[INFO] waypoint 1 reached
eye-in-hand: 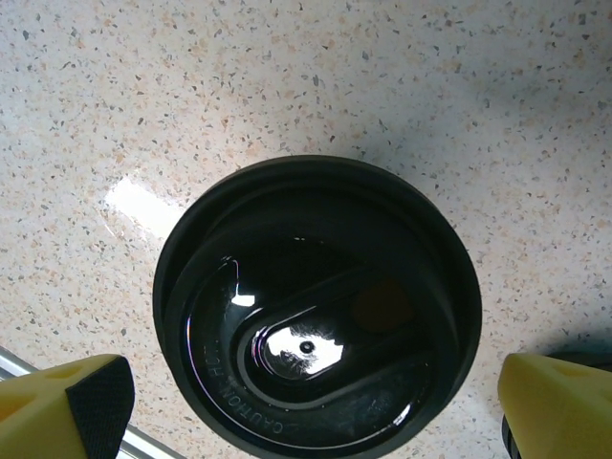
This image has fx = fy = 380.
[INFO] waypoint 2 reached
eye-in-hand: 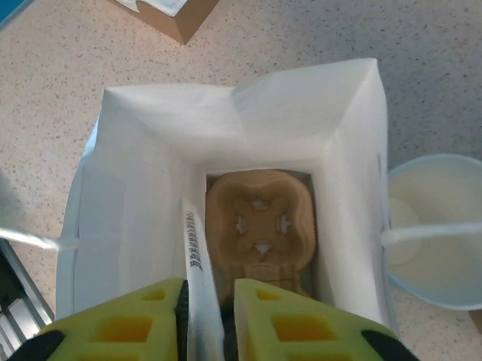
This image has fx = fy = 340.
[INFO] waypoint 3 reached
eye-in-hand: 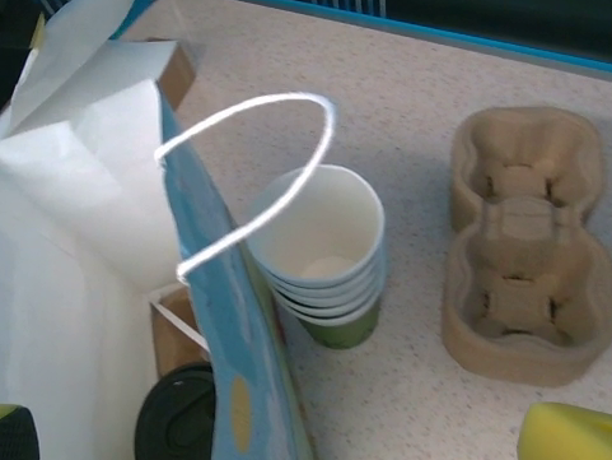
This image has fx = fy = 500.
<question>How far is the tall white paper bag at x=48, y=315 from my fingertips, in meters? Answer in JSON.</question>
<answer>{"estimate_m": 0.258}</answer>
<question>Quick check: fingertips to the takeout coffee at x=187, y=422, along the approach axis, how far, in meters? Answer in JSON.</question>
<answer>{"estimate_m": 0.156}</answer>
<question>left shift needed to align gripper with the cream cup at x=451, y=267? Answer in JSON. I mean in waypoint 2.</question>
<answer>{"estimate": false}</answer>
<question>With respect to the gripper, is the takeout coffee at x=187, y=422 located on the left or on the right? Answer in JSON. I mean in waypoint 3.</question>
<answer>{"estimate": "left"}</answer>
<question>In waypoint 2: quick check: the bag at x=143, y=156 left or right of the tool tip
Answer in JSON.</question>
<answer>{"estimate": "left"}</answer>
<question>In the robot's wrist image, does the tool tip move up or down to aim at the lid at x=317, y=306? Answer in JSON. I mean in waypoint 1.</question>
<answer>{"estimate": "up"}</answer>
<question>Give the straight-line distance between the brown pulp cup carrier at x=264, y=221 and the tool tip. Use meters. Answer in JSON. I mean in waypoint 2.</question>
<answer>{"estimate_m": 0.289}</answer>
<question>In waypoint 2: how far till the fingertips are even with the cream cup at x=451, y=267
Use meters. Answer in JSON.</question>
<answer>{"estimate_m": 0.103}</answer>
